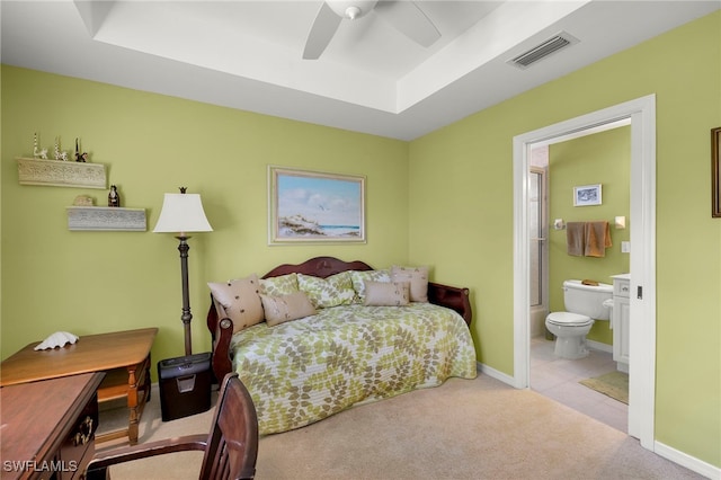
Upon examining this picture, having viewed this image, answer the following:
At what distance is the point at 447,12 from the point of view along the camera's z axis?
216 centimetres

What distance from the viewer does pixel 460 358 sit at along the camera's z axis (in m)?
2.96

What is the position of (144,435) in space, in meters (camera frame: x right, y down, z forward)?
(-1.43, 1.30, 2.14)

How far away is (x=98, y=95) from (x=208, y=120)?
2.56 feet

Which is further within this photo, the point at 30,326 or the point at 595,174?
the point at 595,174

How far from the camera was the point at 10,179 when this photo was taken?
2254 mm

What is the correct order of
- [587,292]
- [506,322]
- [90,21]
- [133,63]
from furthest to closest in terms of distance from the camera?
[587,292]
[506,322]
[133,63]
[90,21]

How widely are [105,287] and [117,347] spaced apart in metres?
0.62

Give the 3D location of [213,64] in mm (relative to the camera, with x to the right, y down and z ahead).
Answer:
(-1051, -1252, 2309)

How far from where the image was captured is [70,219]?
2379 mm

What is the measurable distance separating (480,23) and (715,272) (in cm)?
207

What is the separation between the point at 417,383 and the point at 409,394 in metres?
0.12

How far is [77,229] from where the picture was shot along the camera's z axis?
2404 mm

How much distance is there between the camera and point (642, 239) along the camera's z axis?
2.00m

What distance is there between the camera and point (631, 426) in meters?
2.10

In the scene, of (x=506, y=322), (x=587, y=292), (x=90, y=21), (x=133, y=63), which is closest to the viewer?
(x=90, y=21)

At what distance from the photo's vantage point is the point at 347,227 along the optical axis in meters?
3.62

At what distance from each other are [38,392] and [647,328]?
9.65 feet

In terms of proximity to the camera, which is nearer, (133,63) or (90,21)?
(90,21)

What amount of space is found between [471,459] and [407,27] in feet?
8.34

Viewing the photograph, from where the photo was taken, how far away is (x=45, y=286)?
7.70ft

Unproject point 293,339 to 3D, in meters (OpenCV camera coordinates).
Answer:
(-0.47, 0.70, 2.26)

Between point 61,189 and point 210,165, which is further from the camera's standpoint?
point 210,165
